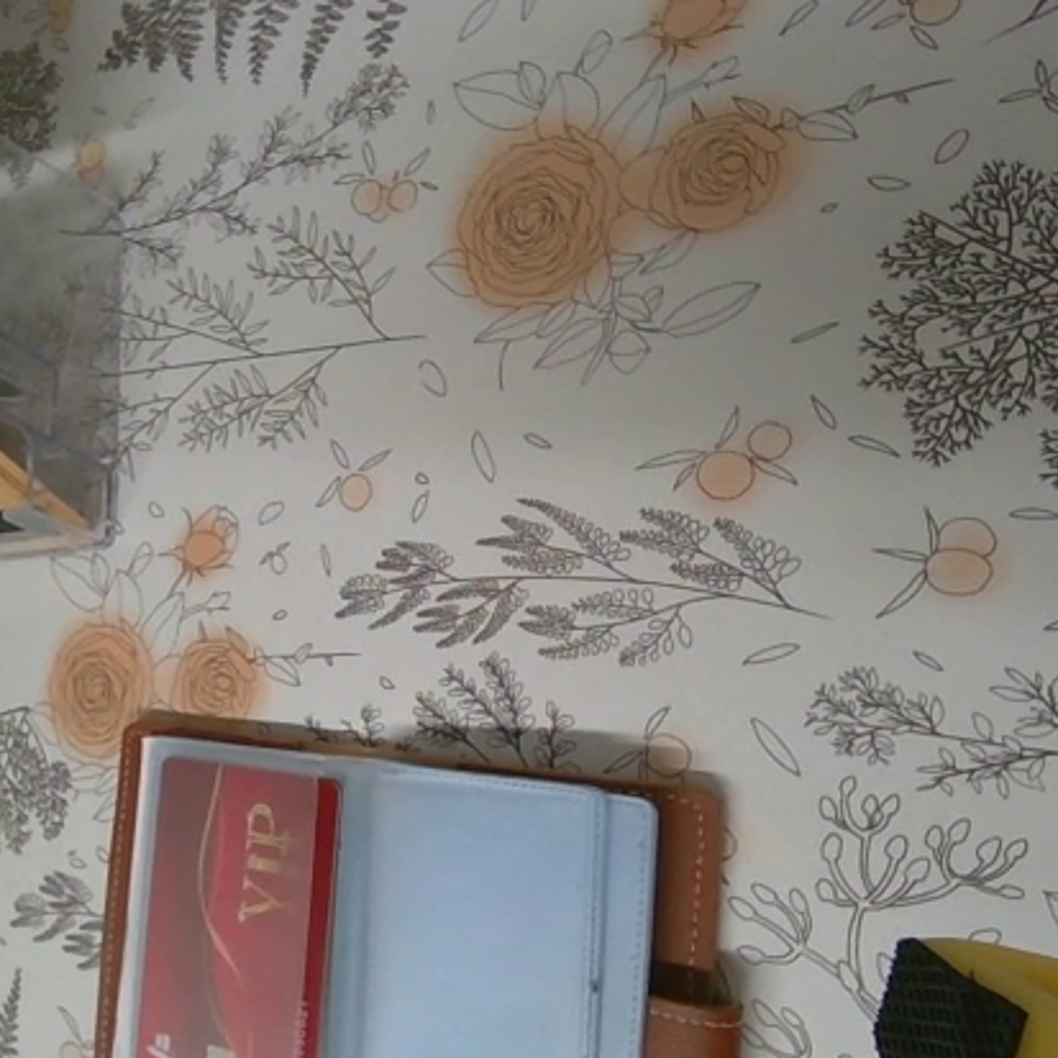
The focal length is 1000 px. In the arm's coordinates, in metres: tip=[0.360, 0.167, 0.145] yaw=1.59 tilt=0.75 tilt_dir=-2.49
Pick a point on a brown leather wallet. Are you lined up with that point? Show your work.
Brown leather wallet: pixel (692, 1038)
Spot straight below the gripper: (690, 863)
Error right in the image: about 0.000 m
Error up in the image: about -0.032 m
Image right, in the arm's axes = (cos(yaw), sin(yaw)) = (cos(1.59), sin(1.59)) = (-0.019, 1.000)
Image up, in the arm's axes = (-sin(yaw), cos(yaw)) = (-1.000, -0.019)
Move = error right * image right + error up * image up = 0.000 * (-0.019, 1.000) + (-0.032) * (-1.000, -0.019) = (0.032, 0.001) m
New position = tip + move = (0.360, 0.167) + (0.032, 0.001) = (0.392, 0.168) m
Distance to move = sqrt(0.032^2 + 0.001^2) = 0.032 m
Lined up (within 0.02 m)? 0.032 >= 0.02, so no
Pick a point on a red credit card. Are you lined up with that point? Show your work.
Red credit card: pixel (236, 933)
Spot straight below the gripper: (690, 863)
Error right in the image: about -0.109 m
Error up in the image: about -0.020 m
Image right, in the arm's axes = (cos(yaw), sin(yaw)) = (cos(1.59), sin(1.59)) = (-0.019, 1.000)
Image up, in the arm's axes = (-sin(yaw), cos(yaw)) = (-1.000, -0.019)
Move = error right * image right + error up * image up = -0.109 * (-0.019, 1.000) + (-0.020) * (-1.000, -0.019) = (0.022, -0.109) m
New position = tip + move = (0.360, 0.167) + (0.022, -0.109) = (0.382, 0.058) m
Distance to move = sqrt(0.022^2 + (-0.109)^2) = 0.111 m
Lined up (within 0.02 m)? 0.111 >= 0.02, so no
